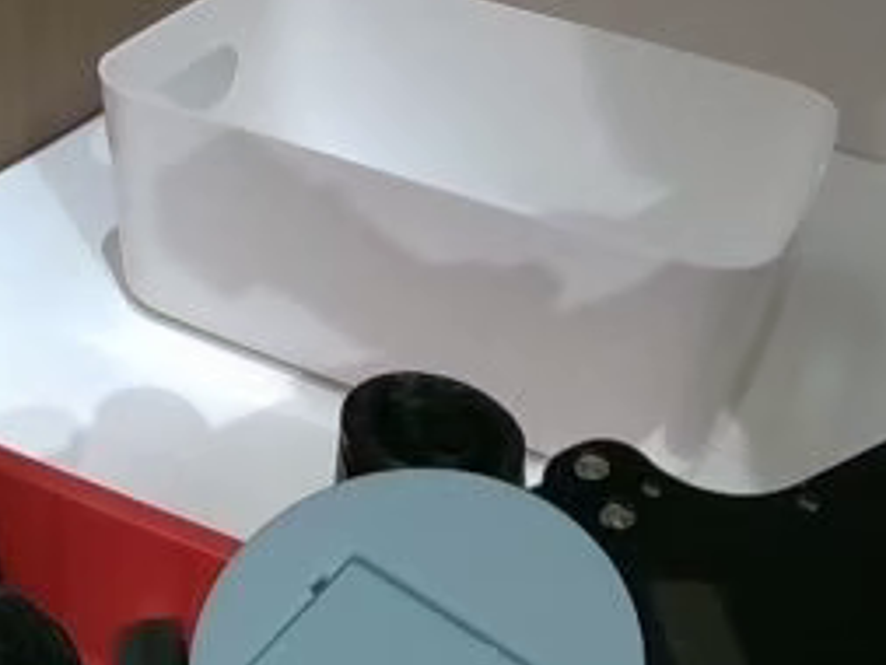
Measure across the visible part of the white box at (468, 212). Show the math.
Physical span ~ 27.5 cm
Edge pixels: (110, 117), (773, 294)
Span in the image = sqrt((773 - 110)**2 + (294 - 117)**2) = 686 px
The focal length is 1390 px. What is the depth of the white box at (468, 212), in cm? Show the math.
Depth = focal length * physical span / span in the image = 1390 * 27.5 / 686 = 55.7 cm
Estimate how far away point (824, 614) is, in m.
0.20
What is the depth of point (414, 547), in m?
0.17
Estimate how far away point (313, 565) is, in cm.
16.6
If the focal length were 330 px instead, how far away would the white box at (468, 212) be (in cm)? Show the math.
Depth = focal length * physical span / span in the image = 330 * 27.5 / 686 = 13.2 cm
